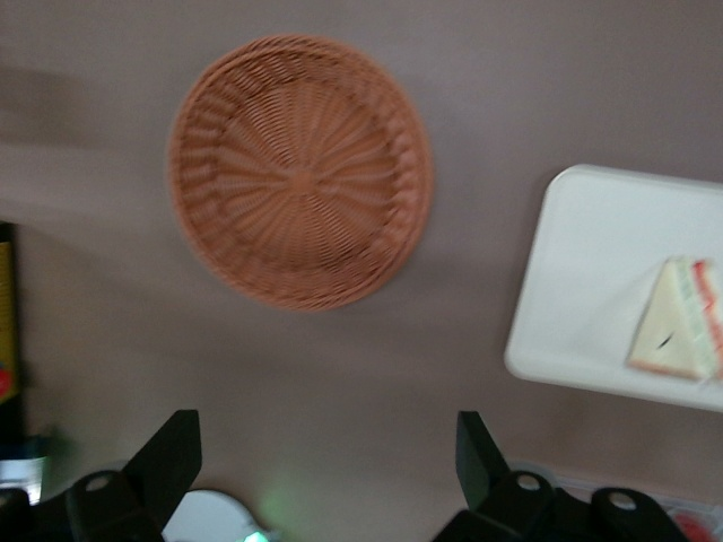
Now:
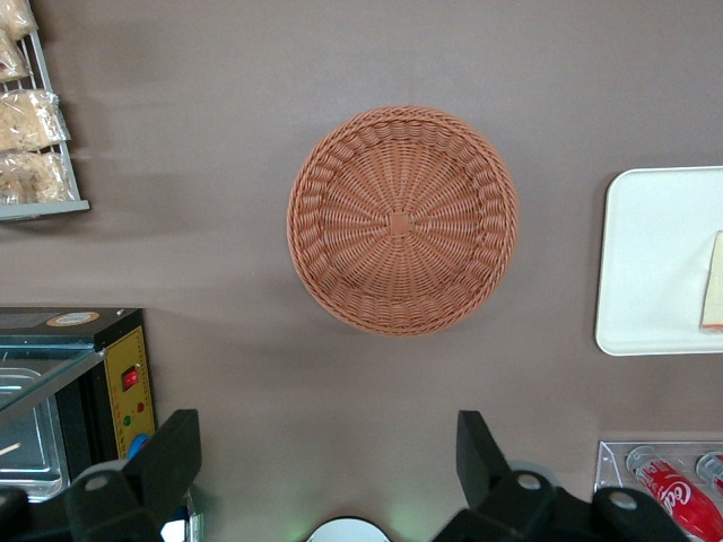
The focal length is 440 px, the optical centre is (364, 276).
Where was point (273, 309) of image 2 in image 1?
[157, 252]
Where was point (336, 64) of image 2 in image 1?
out of view
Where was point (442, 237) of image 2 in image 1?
[349, 204]
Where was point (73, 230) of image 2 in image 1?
out of view
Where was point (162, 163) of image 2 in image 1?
[48, 59]
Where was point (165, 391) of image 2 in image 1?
[33, 319]
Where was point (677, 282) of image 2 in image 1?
[609, 307]
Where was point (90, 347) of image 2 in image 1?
out of view
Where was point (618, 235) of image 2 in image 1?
[552, 240]
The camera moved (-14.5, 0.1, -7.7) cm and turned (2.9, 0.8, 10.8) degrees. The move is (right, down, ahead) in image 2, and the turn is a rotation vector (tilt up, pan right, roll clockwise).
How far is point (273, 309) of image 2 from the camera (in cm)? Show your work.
Same point in image 1: (157, 252)
Lens distortion: small
With the camera's turn undone = (157, 252) rotated by (-2.9, -0.8, -10.8) degrees = (151, 314)
Shift in x = 151 − 273 = -122 px
Pixels from centre = 151 − 364 = -213 px
Depth = (focal length × move right − pixels from centre × move ahead) / shift = (440 × (-14.5) − (-213) × (-7.7)) / (-122) = (-6380 − 1640.1) / (-122) = -8020.1 / (-122) = 65.7 cm
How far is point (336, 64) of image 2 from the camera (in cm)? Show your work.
Same point in image 1: out of view, so can't triangulate
Estimated depth ≈ 56.7 cm
